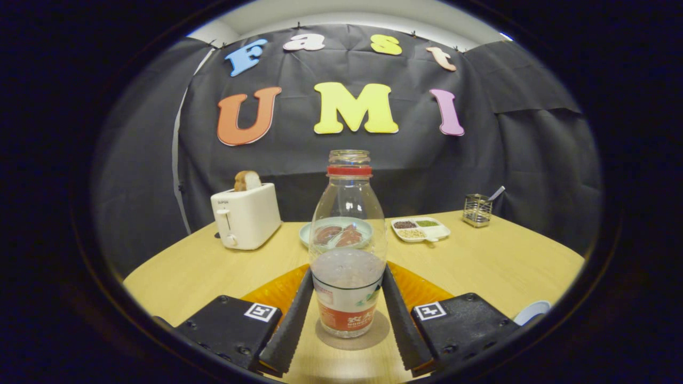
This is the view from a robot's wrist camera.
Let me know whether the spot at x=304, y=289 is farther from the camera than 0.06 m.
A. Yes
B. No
A
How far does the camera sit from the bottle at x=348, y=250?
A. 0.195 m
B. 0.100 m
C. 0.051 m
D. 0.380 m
B
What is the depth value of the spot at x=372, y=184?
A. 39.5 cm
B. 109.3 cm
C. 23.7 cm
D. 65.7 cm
D
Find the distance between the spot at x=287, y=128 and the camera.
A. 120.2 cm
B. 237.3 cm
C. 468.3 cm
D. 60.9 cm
D
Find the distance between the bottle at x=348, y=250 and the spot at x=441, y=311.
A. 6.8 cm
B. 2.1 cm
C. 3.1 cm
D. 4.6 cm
A
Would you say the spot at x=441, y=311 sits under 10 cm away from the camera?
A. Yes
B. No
A
